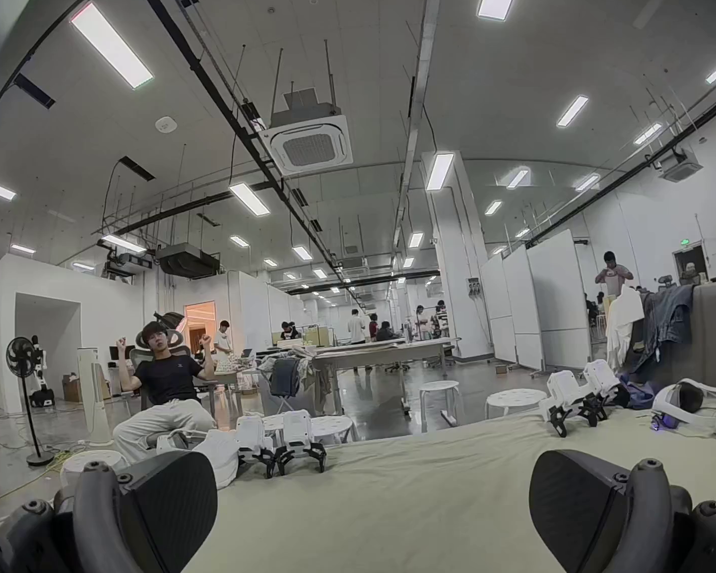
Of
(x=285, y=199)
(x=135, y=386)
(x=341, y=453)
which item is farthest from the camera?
(x=285, y=199)

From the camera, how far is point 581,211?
656.4 centimetres

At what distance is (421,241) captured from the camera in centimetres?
751.1

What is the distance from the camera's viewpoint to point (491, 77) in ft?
12.99

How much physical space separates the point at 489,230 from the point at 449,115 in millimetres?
3545

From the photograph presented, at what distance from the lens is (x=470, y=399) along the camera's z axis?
2.99 metres

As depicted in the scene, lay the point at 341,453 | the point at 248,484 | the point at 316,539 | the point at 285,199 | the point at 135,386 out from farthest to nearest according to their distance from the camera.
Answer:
the point at 285,199
the point at 135,386
the point at 341,453
the point at 248,484
the point at 316,539

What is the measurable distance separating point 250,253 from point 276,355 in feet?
20.54

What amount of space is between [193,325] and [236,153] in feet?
14.48

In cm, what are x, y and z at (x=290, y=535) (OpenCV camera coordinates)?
(-14.0, 47.8, 40.0)

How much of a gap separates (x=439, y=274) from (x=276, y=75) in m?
5.85

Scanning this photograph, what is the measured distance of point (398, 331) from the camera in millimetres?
7106

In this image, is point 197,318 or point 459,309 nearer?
point 459,309

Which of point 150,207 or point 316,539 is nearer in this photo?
point 316,539

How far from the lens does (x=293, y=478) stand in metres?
0.68

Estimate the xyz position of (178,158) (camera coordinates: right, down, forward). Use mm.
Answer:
(-3944, -2875, 5118)

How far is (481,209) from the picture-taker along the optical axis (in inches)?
284.88

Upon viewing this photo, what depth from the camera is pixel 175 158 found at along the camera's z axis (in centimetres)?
509.2

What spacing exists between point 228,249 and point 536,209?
29.783 feet

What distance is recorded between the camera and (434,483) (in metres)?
0.55

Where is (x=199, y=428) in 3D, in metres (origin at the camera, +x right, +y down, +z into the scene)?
(-0.855, 0.729, 1.244)

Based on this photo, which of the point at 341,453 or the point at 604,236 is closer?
the point at 341,453

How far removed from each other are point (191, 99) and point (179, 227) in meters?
3.97
